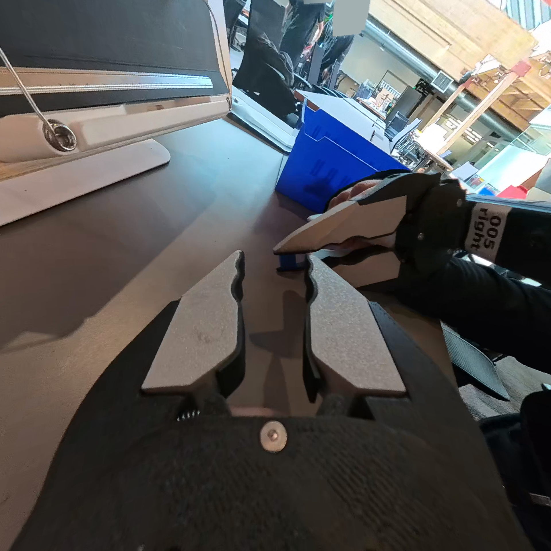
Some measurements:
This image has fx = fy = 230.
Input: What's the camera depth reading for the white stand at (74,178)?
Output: Around 19.9 cm.
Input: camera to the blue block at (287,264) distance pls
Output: Somewhere near 15.8 cm.
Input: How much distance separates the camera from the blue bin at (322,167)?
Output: Around 33.3 cm.
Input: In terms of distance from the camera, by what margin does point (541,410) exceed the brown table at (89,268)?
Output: Close to 13.5 cm.
